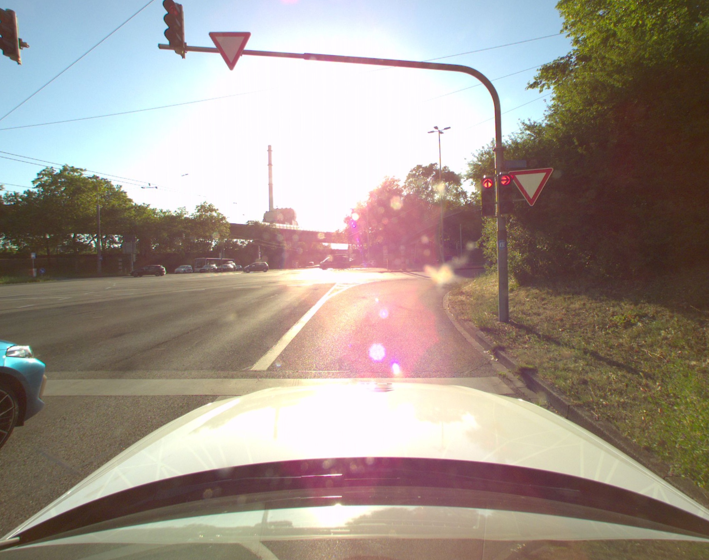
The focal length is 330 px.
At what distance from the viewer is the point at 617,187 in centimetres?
691

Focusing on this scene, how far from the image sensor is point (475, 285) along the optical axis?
1373 centimetres

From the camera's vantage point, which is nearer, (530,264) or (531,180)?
(531,180)

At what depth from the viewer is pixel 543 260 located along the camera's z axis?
9.44 meters

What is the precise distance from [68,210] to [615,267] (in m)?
71.2

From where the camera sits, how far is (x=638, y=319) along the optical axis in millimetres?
5350

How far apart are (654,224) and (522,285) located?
4618 millimetres

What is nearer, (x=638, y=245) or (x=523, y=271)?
(x=638, y=245)

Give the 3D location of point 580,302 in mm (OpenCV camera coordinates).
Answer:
(4761, 453, 6903)

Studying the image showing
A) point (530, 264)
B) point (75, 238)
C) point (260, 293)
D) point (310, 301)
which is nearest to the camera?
point (530, 264)

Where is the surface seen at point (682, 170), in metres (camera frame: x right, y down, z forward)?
(6.72, -2.22, 6.50)

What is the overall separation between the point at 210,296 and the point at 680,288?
14980 millimetres

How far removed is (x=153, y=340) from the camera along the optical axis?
6576 millimetres

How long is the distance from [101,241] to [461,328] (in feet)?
218

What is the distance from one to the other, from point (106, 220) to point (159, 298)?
57.5 metres

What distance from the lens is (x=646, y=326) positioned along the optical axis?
5.06 m

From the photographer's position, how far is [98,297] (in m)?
15.7

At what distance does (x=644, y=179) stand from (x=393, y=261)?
6680 centimetres

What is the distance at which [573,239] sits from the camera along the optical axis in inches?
334

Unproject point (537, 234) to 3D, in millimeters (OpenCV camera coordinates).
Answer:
(5116, -1270, 9055)

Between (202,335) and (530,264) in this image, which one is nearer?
(202,335)

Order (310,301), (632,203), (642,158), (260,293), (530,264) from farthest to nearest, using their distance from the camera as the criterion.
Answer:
1. (260,293)
2. (310,301)
3. (530,264)
4. (632,203)
5. (642,158)

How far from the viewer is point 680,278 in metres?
5.95
